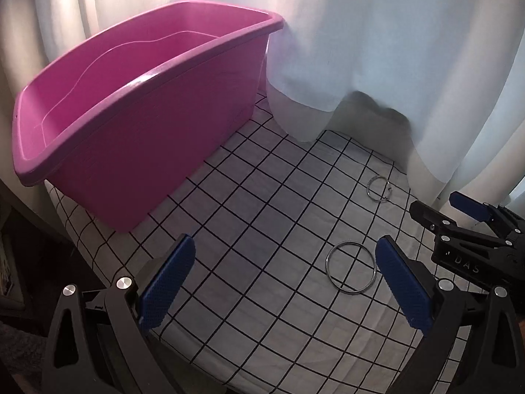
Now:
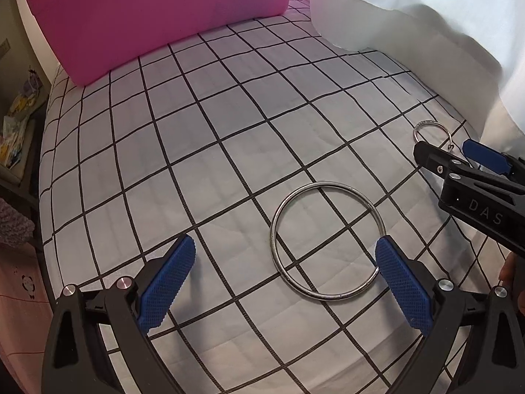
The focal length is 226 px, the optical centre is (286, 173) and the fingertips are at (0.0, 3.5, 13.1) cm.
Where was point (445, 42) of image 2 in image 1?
[374, 116]
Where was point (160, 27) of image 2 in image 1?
[174, 161]
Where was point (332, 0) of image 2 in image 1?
[295, 110]
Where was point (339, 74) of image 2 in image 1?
[313, 168]
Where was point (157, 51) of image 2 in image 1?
[181, 186]
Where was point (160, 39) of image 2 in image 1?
[179, 174]
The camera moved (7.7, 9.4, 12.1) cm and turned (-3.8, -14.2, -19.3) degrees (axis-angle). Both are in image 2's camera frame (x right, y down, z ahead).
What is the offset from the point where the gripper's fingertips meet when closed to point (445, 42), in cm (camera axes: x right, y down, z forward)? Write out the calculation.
Match in image 1: (374, 116)
Lens distortion: too large to triangulate
Depth ≈ 17.1 cm
Right of the camera ≈ 17.7 cm
Down from the camera ≈ -14.5 cm
From the fingertips = (right, down, depth) - fingertips = (17.7, -14.5, 17.1) - (0.0, 3.5, 13.1) = (17.7, -18.0, 4.0) cm
Between the fingers? no
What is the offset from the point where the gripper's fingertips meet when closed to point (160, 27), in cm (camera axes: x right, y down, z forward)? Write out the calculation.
Match in image 1: (174, 161)
Lens distortion: too large to triangulate
Depth ≈ 17.0 cm
Right of the camera ≈ -13.0 cm
Down from the camera ≈ -15.1 cm
From the fingertips = (right, down, depth) - fingertips = (-13.0, -15.1, 17.0) - (0.0, 3.5, 13.1) = (-13.0, -18.6, 3.9) cm
Between the fingers? no
